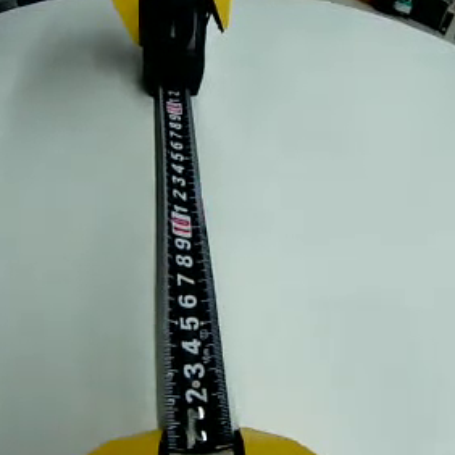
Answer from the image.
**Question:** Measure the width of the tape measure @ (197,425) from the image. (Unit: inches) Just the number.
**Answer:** 0.9

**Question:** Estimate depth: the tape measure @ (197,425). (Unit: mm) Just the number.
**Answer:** 116

